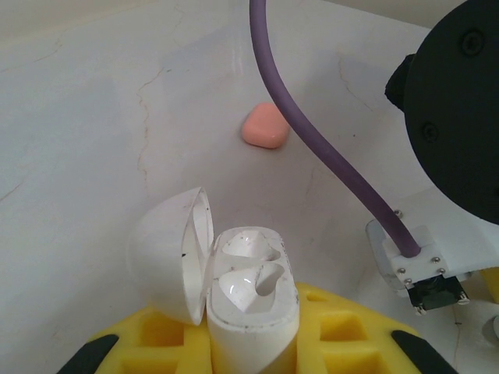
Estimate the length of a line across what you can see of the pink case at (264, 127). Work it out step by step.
Real span ≈ 5.0 cm
Edge pixels: (249, 112), (282, 145)
Span in pixels = √((282 - 249)² + (145 - 112)²) = 47 px
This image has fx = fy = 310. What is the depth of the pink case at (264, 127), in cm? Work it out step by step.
Distance from the camera = focal length × real span / span in pixels = 310 × 5.0 / 47 = 33.0 cm
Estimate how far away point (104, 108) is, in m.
0.349
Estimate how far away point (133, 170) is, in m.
0.285
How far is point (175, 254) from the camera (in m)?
0.061
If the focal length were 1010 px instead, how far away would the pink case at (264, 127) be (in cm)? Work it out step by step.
Distance from the camera = focal length × real span / span in pixels = 1010 × 5.0 / 47 = 107.4 cm
